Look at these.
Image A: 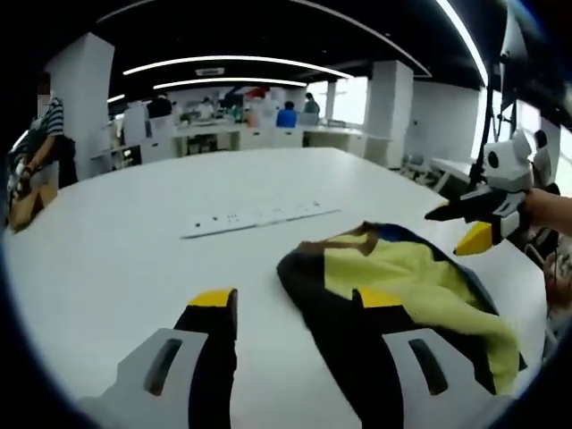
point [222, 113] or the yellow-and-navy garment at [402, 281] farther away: Point [222, 113]
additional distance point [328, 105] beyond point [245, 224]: 505.4 cm
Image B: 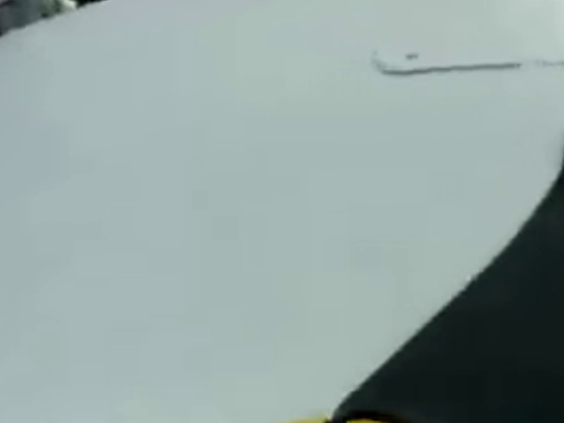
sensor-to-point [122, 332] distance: 19.6 cm
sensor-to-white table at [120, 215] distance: 26.3 cm
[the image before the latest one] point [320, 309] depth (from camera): 15.9 cm
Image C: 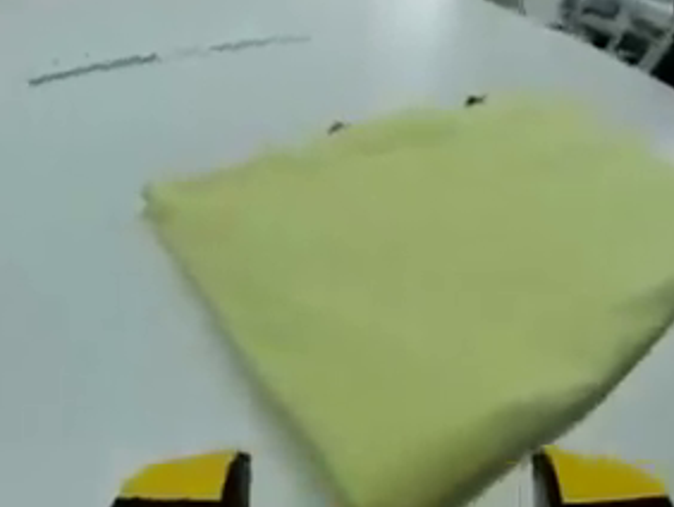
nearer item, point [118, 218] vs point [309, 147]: Point [118, 218]
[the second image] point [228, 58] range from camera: 42.8 cm
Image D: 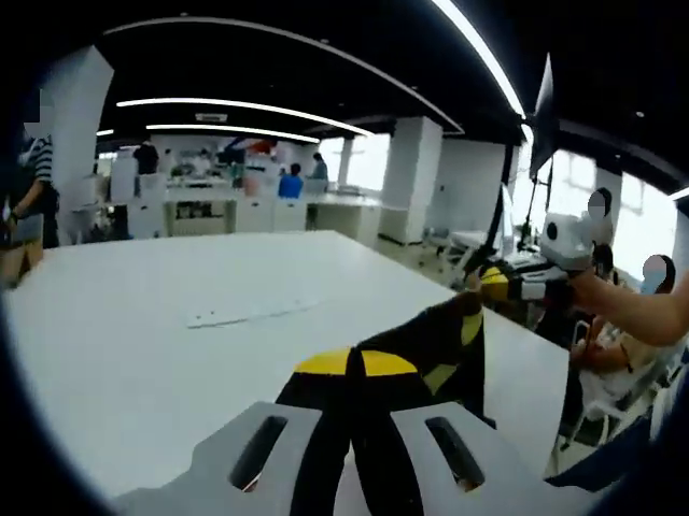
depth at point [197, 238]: 77.5 cm
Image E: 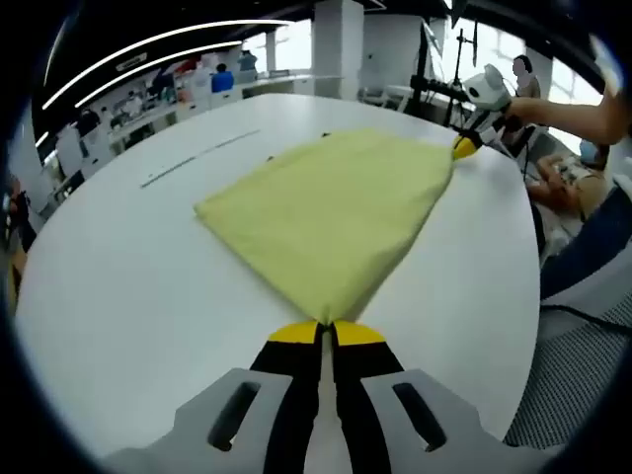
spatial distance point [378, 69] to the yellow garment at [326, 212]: 472.6 cm
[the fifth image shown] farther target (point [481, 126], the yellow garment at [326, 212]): Point [481, 126]
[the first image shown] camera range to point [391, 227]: 29.7 cm
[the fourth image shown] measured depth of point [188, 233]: 313.5 cm
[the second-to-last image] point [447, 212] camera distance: 453.2 cm
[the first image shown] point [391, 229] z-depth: 29.6 cm
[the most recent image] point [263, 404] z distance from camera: 4.6 cm
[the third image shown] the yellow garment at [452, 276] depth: 23.5 cm
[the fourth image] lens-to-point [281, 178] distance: 244.6 cm
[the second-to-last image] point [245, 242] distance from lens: 83.9 cm
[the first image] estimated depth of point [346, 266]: 20.3 cm
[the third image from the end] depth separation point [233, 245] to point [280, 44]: 23.7 cm
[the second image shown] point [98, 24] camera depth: 66.8 cm
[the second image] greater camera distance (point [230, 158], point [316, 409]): Point [230, 158]
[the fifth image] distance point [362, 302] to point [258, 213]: 13.3 cm
